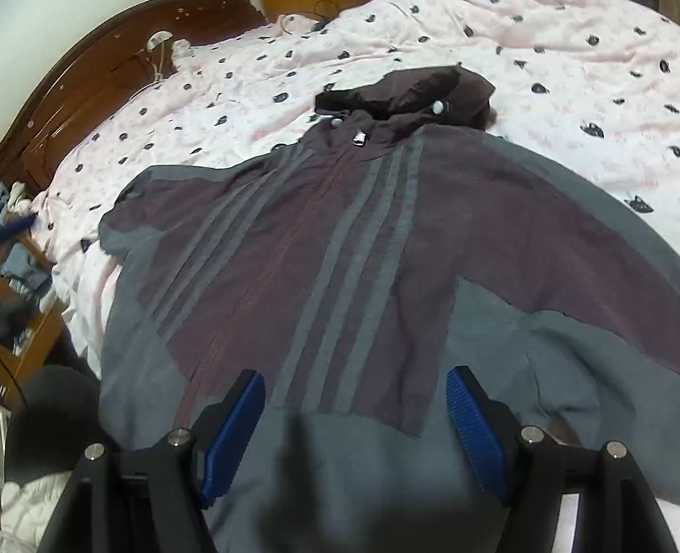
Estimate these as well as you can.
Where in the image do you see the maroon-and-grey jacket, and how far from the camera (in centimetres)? [365, 261], 20.1 centimeters
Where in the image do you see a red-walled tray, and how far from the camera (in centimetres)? I can't see the red-walled tray here.
